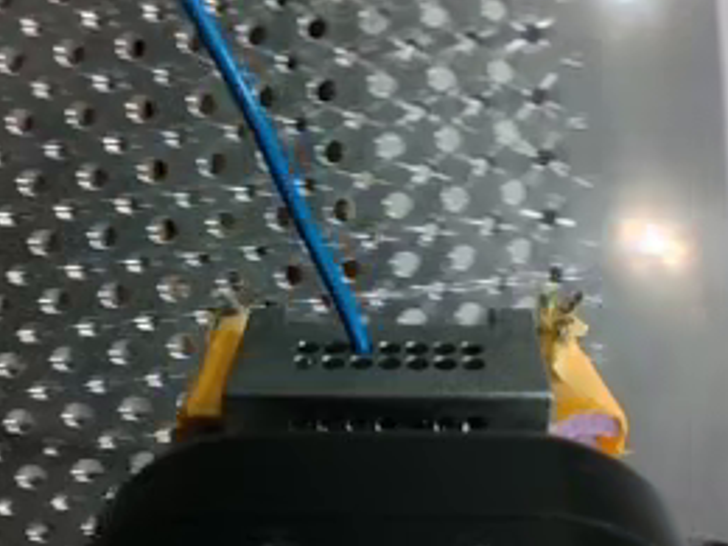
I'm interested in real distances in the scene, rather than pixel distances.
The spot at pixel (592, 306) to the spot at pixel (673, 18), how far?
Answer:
99 mm.
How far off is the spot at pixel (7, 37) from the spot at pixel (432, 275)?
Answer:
162 mm.
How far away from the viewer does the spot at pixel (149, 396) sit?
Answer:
297 mm.
